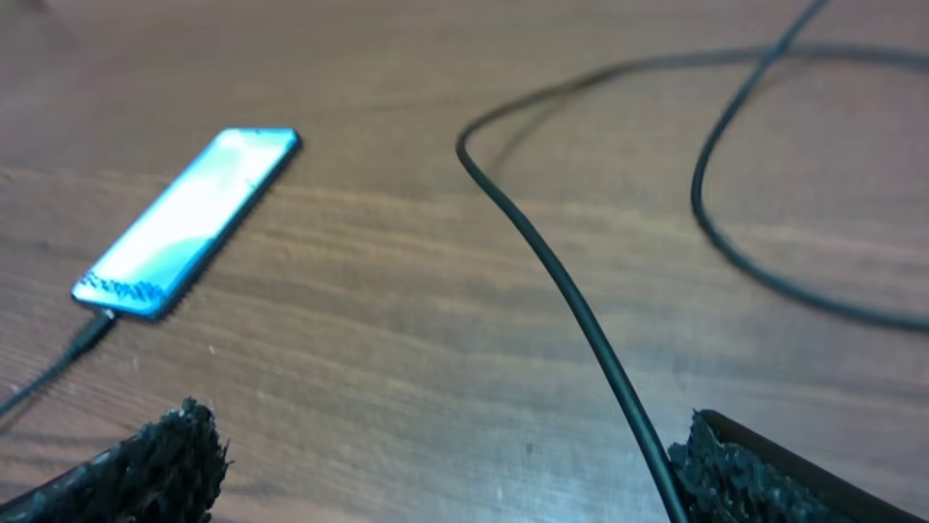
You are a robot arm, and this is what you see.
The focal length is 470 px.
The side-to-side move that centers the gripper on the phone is 185 mm left.
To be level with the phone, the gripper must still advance 163 mm.
